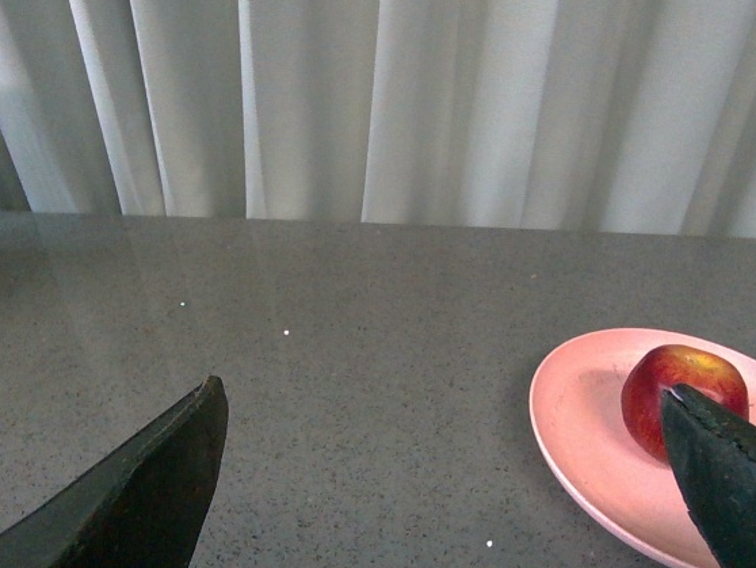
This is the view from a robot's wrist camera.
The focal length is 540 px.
Sideways, where's the apple compared to the fingertips? Measure in inches. Positive means left.

-7.1

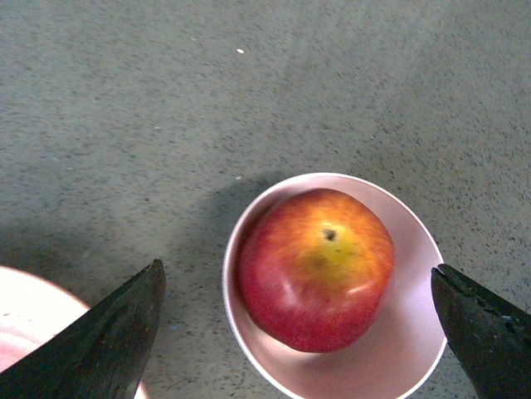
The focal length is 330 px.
Sideways, where's the bowl at <395, 357> compared to the fingertips? Measure in inches. Count left as positive.

-2.2

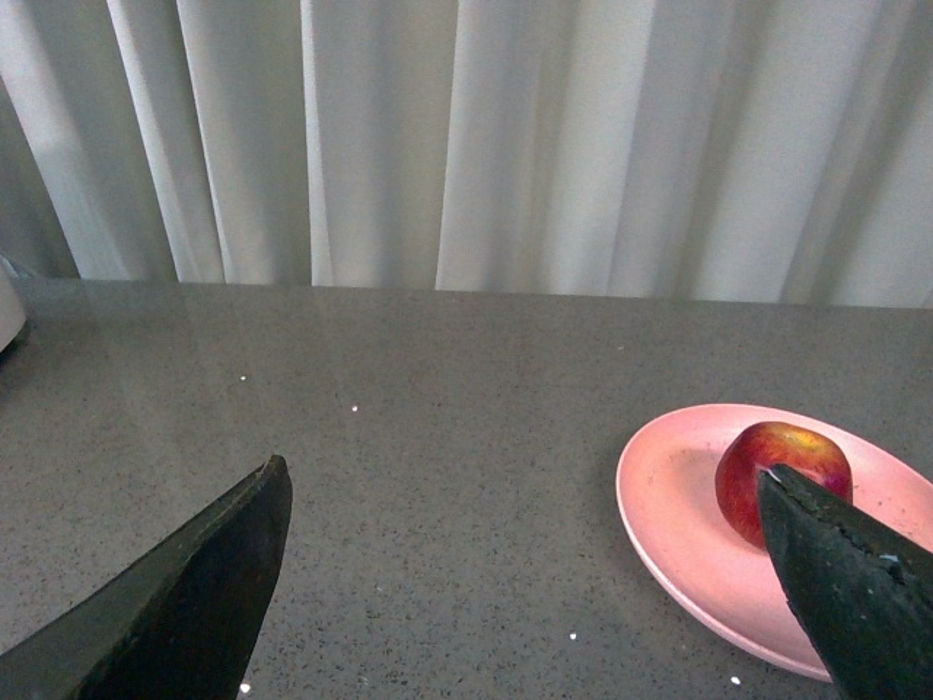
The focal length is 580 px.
Sideways, where's the apple compared to the fingertips? Measure in inches. Positive means left.

-7.1

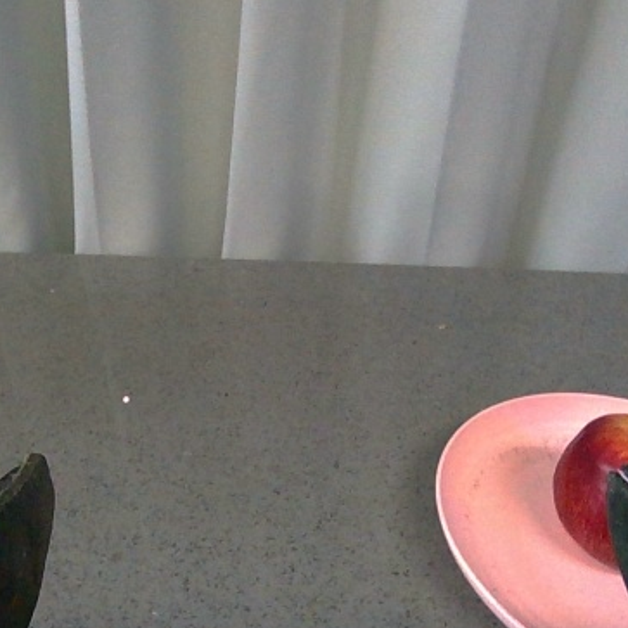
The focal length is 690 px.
Sideways, where's the apple compared to the fingertips? Measure in inches. Count left as positive.

-7.1

